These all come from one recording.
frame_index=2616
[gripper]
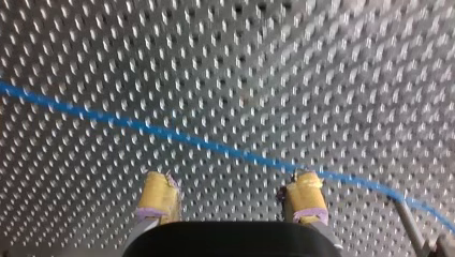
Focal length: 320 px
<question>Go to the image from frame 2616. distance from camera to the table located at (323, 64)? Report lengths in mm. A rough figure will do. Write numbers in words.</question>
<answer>two hundred eighty-three millimetres</answer>
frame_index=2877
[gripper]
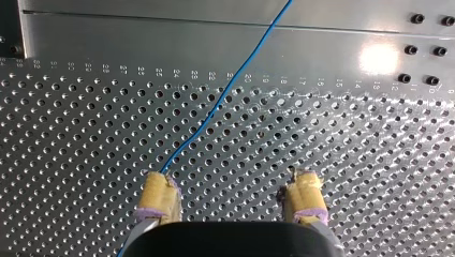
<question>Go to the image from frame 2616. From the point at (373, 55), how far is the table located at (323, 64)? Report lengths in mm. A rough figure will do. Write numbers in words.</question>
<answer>forty millimetres</answer>
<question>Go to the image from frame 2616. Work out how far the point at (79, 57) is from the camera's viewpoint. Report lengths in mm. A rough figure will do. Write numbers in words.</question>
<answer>three hundred four millimetres</answer>
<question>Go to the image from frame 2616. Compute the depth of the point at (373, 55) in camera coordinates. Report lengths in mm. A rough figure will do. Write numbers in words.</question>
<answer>two hundred seventy-four millimetres</answer>
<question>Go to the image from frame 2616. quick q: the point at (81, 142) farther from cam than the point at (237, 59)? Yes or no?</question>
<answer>yes</answer>
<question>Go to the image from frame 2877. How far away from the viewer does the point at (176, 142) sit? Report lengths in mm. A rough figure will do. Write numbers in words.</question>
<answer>three hundred ninety-one millimetres</answer>
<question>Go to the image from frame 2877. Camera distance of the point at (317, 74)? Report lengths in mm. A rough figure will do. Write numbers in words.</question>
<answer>three hundred fifty-three millimetres</answer>
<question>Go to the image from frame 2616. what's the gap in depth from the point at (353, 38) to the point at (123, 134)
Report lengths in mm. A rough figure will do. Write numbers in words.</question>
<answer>seventy-nine millimetres</answer>
